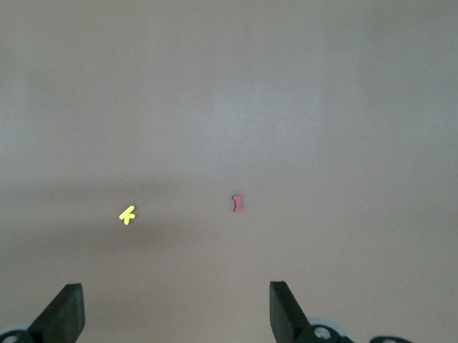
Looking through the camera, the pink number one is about 58.8cm away.
